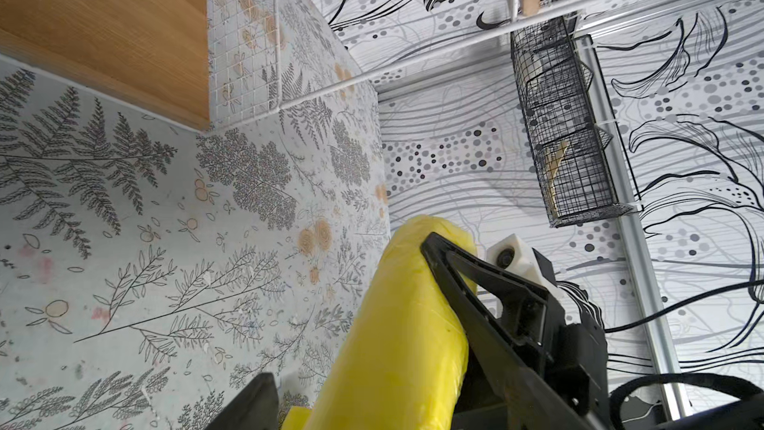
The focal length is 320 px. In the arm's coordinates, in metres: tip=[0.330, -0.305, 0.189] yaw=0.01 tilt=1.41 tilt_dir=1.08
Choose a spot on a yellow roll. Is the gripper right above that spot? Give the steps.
Yellow roll: pixel (404, 376)
Spot straight below the gripper: (15, 397)
Gap right in the picture ≈ 0.023 m
Gap up in the picture ≈ 0.005 m
Picture right, in the arm's axes = (cos(yaw), sin(yaw)) = (cos(0.01), sin(0.01)) = (1.000, 0.010)
Picture up, in the arm's axes = (-sin(yaw), cos(yaw)) = (-0.010, 1.000)
Move = gap right · picture right + gap up · picture up = 0.023 · (1.000, 0.010) + 0.005 · (-0.010, 1.000) = (0.023, 0.005) m
Goal = tip + move = (0.330, -0.305) + (0.023, 0.005) = (0.353, -0.300) m
Distance to move = √(0.023² + 0.005²) = 0.024 m
Lined up (within 0.02 m)? 0.024 ≥ 0.02, so no
